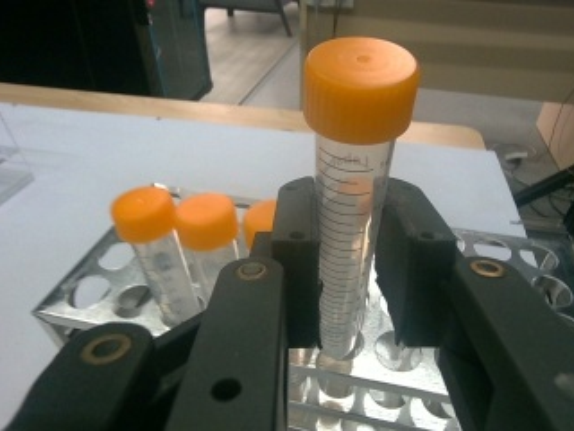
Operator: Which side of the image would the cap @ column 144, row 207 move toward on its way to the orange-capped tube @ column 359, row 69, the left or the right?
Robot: Right
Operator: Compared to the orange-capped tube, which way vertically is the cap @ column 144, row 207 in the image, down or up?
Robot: Down
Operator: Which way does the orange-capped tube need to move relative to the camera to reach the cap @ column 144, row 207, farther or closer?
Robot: Farther
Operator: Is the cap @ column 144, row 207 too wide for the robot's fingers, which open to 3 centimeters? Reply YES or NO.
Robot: NO
